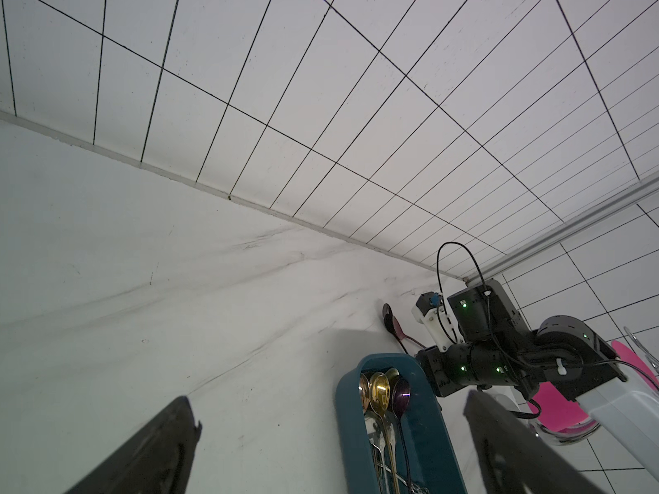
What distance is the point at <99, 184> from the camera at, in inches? It's roughly 13.6 inches from the lens.
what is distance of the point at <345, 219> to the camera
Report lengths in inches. Its depth is about 23.0 inches.
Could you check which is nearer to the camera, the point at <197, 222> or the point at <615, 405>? That would be the point at <615, 405>.
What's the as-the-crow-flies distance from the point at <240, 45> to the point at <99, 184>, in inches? My estimate is 9.4 inches.
